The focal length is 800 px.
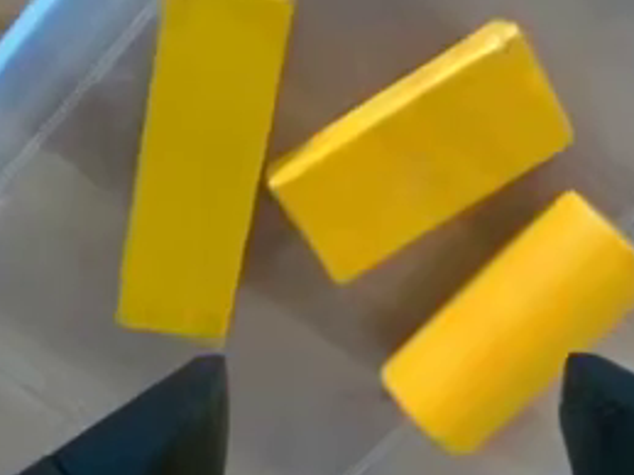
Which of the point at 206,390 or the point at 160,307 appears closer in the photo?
the point at 206,390

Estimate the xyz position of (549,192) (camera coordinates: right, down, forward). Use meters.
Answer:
(0.057, -0.011, 0.194)

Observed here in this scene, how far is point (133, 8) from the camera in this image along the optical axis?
0.561 feet

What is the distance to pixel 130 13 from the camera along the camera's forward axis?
0.562 ft

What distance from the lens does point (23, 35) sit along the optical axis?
0.171m

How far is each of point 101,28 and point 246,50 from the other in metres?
0.036

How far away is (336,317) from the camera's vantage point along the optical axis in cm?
20.1

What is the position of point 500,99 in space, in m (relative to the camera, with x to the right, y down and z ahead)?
(0.038, -0.029, 0.165)

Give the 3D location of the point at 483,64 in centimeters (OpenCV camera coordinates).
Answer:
(3.4, -3.5, 16.2)

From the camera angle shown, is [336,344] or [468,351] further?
[336,344]

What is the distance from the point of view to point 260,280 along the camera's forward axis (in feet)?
0.641

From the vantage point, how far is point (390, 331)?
204 millimetres

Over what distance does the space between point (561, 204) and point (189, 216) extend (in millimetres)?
81

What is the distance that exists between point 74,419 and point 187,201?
75mm

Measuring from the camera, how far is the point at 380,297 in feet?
0.656

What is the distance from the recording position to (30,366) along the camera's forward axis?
0.198 meters

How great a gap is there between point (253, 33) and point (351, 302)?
0.243ft

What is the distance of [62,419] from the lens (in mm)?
204

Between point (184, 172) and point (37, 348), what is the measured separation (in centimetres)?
6.6

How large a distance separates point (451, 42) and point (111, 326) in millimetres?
106

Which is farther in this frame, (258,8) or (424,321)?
(424,321)

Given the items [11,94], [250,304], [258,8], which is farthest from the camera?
[250,304]

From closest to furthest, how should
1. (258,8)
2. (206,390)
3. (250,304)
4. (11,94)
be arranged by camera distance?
(206,390) → (258,8) → (11,94) → (250,304)
